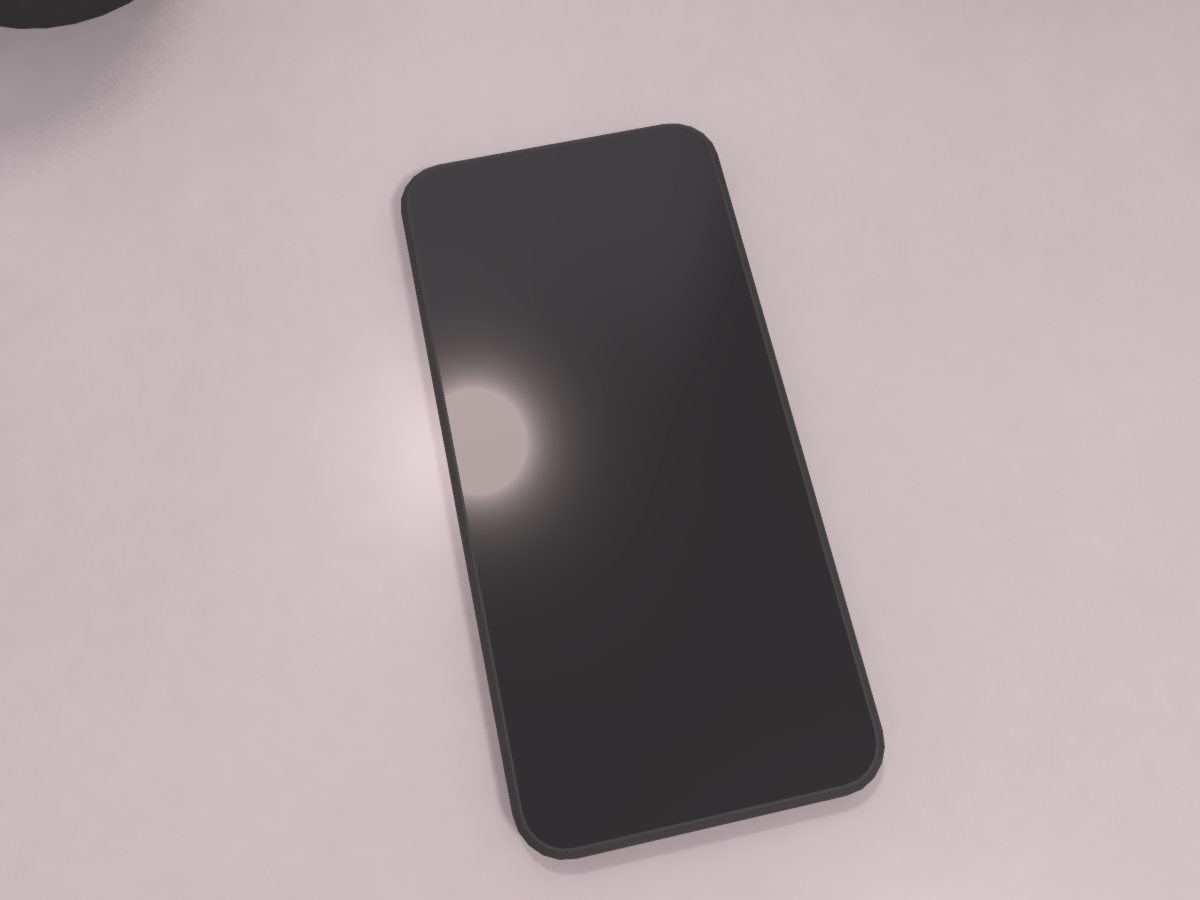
1. how long is the phone actually, not in the image
(in centimetres) Number only.
14.5
2. Before I do anything, I need to know how wide the phone is. (in centimetres) Number only.
7.0
3. Work out how far the phone is from the camera's viewpoint. (in centimetres) Number only.
21.6
